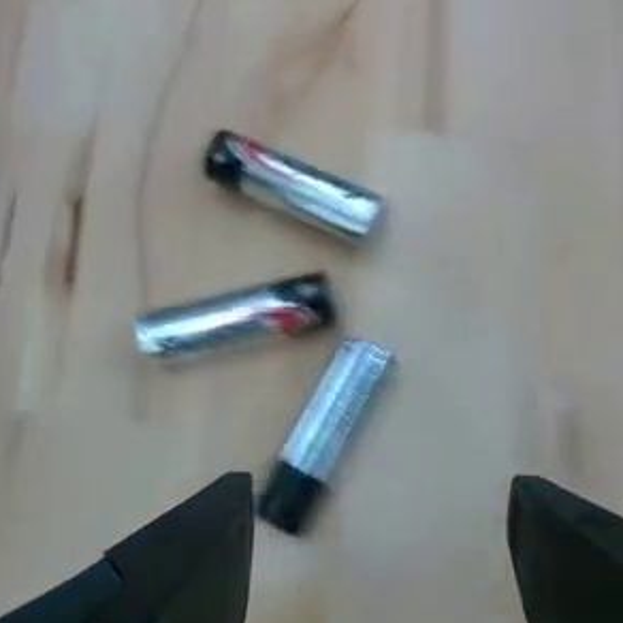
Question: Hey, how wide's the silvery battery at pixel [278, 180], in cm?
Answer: 1.3 cm

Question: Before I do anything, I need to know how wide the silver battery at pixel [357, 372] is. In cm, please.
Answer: 1.2 cm

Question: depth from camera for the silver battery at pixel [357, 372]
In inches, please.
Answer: 6.6 in

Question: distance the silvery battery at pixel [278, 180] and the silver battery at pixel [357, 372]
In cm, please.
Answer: 5.7 cm

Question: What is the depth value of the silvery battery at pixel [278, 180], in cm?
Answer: 18.3 cm

